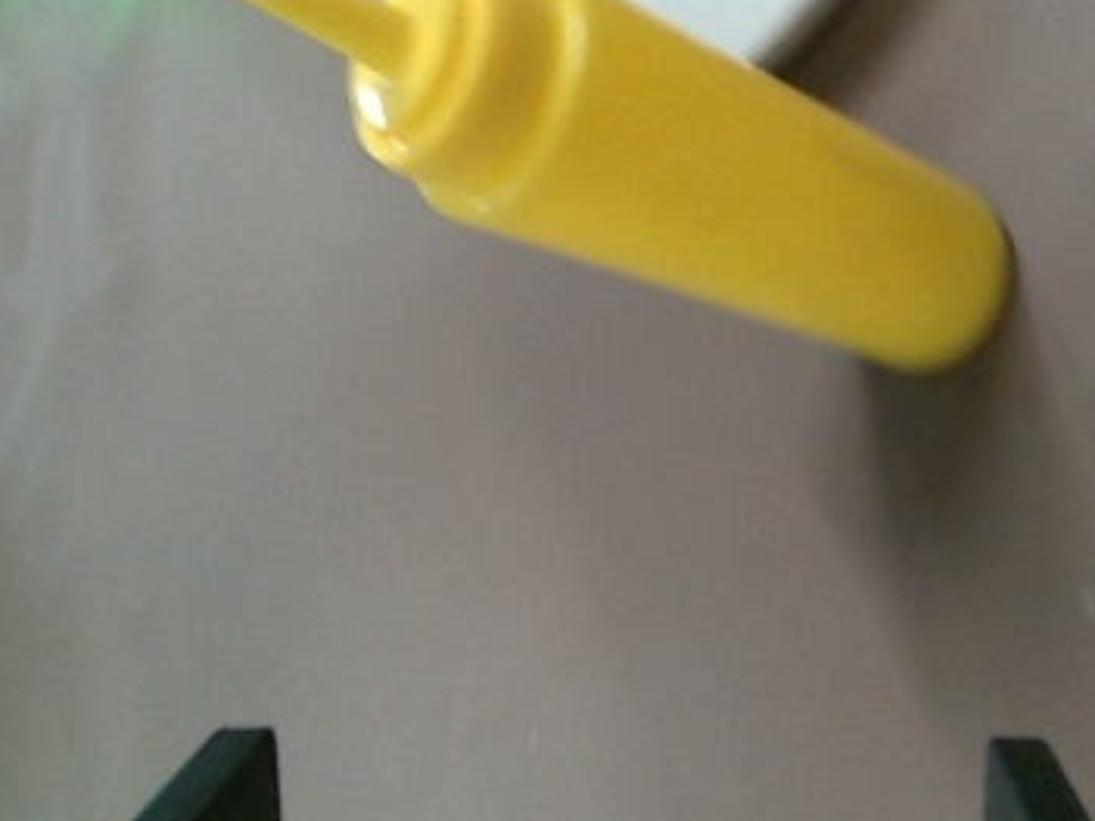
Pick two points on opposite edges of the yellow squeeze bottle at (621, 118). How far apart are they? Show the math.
Actual size ≈ 4.3 cm
Endpoints: (551, 247), (671, 29)
Size in the image = √((671 - 551)² + (247 - 29)²) = 249 px
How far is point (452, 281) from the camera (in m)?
0.44
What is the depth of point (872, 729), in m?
0.28
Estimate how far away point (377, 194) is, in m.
0.49
